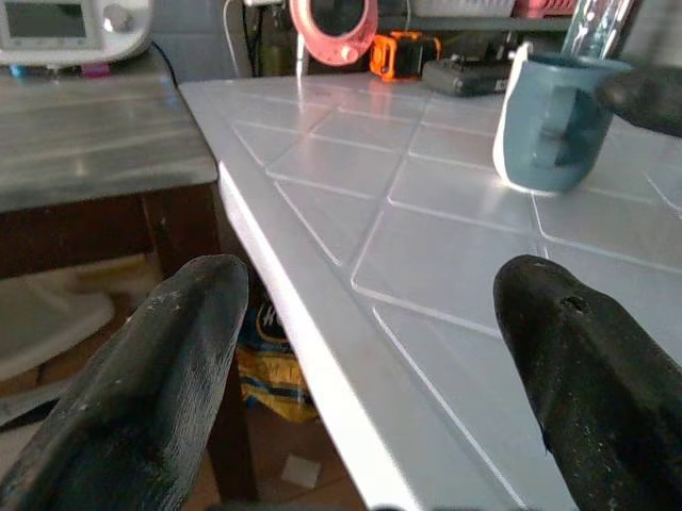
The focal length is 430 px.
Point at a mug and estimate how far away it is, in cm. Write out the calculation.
Location: (552, 127)
Opposite edges: (502, 109), (605, 134)
Apparent size = √((605 - 502)² + (134 - 109)²) = 106 px
Real size ≈ 7.3 cm
Distance from the camera = focal length × real size / apparent size = 430 × 7.3 / 106 = 29.6 cm
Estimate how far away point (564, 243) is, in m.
0.27
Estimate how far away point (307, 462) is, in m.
0.86
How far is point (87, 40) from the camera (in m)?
0.58
